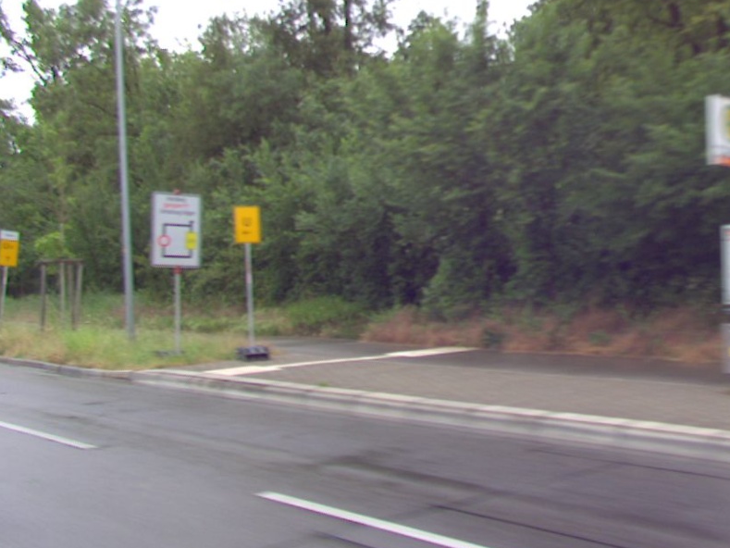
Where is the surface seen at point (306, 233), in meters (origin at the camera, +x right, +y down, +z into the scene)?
(-1.57, -1.12, 27.13)

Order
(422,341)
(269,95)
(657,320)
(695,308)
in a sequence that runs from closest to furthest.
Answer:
1. (695,308)
2. (657,320)
3. (422,341)
4. (269,95)

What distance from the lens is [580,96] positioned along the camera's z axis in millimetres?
16331

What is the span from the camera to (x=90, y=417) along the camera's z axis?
39.8 ft

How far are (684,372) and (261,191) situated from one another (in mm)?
21796

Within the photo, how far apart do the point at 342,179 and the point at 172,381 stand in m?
11.2

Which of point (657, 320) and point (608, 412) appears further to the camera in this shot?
point (657, 320)

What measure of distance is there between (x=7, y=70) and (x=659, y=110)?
74.6m

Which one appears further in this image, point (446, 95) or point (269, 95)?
point (269, 95)

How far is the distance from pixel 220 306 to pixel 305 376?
50.5 ft

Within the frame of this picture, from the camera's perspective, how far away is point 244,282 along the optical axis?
29.1m

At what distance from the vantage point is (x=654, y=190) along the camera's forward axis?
14410mm

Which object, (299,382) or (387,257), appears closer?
(299,382)

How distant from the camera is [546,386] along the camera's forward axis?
11357 millimetres

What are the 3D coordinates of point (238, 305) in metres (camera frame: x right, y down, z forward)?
(-3.60, 0.93, 28.57)

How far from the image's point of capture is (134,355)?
17.2 meters

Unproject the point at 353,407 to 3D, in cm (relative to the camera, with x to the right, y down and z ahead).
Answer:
(-10, 155, 1119)

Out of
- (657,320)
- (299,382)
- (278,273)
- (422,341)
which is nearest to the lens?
(299,382)

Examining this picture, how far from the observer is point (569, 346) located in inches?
633

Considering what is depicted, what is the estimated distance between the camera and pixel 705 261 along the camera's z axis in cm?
1588

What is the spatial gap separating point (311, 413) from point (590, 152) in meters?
9.47

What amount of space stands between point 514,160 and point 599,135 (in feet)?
8.39

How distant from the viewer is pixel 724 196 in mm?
13701
